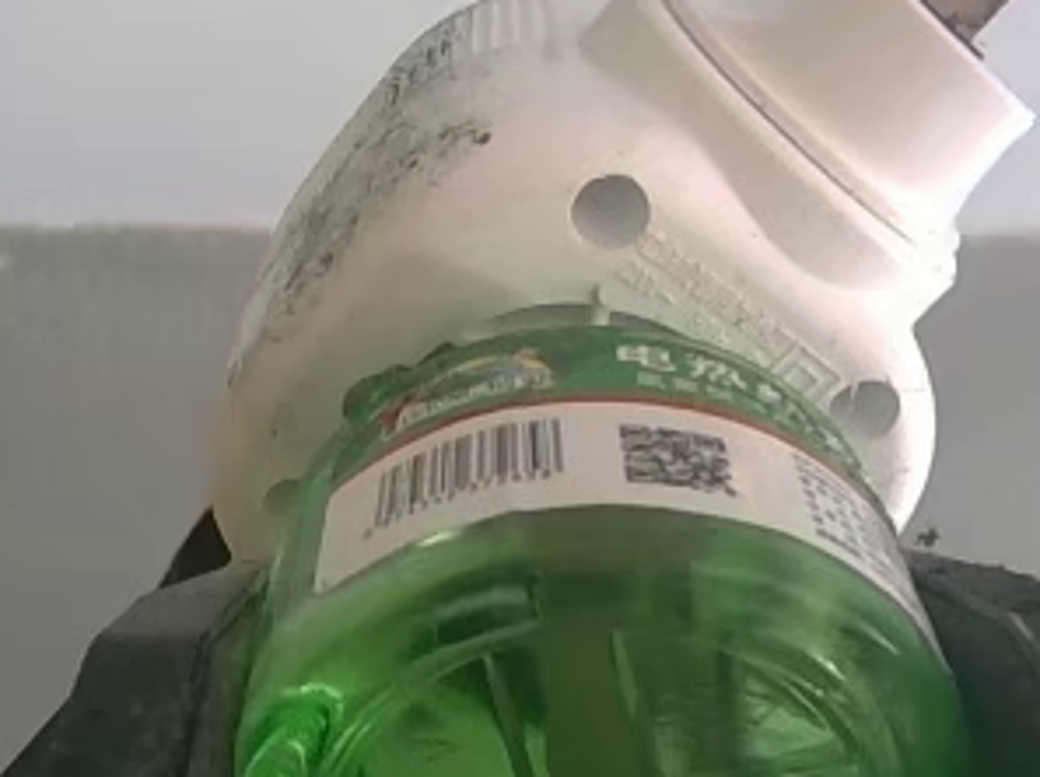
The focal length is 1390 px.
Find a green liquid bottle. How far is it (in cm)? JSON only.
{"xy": [600, 733], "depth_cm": 7.8}
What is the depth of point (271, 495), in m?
0.11
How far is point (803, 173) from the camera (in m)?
0.09
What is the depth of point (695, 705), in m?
0.08
